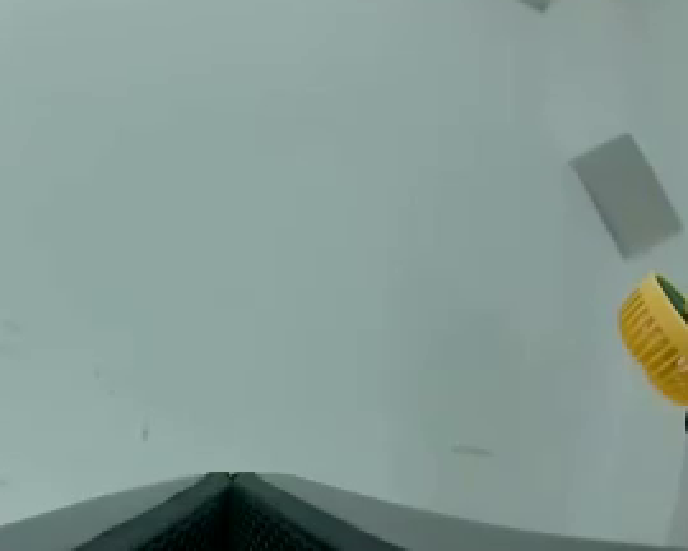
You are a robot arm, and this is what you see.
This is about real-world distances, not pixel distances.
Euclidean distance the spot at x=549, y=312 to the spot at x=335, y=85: 0.507 m
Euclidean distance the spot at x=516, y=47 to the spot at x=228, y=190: 0.738 m
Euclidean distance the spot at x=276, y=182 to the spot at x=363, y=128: 0.173 m
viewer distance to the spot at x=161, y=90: 0.484 m
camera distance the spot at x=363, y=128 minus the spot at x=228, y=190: 0.102 m
